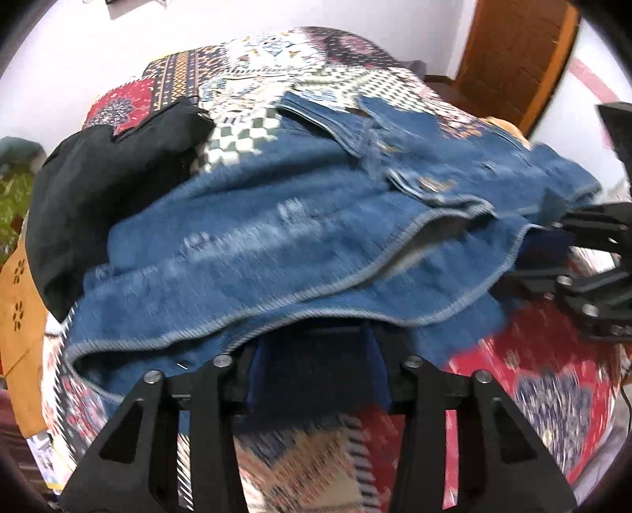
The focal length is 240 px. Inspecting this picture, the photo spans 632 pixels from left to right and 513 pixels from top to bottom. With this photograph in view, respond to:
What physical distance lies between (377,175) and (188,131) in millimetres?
176

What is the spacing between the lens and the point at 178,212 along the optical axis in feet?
0.54

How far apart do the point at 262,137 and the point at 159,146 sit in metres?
0.10

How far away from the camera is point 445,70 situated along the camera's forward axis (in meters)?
1.45

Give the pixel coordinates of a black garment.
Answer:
[114,166]

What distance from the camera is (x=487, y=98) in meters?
1.24

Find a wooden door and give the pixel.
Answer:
[514, 51]

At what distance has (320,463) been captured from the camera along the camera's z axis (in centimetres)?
11.2

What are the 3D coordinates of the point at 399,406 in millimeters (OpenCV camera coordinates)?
(26, 48, 63)

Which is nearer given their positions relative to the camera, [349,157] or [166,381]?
[166,381]

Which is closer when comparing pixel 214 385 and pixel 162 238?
pixel 214 385

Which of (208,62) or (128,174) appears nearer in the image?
(128,174)

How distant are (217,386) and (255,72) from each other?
0.49 m

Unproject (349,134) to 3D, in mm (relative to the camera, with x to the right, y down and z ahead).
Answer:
(28, -105, 191)

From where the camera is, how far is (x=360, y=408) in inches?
4.99

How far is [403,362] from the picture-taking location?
0.07 m

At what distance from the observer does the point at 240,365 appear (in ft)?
0.26

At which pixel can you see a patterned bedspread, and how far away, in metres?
(277, 67), 0.366 metres

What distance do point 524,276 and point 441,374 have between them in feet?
0.38

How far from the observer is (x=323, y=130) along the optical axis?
19.3cm
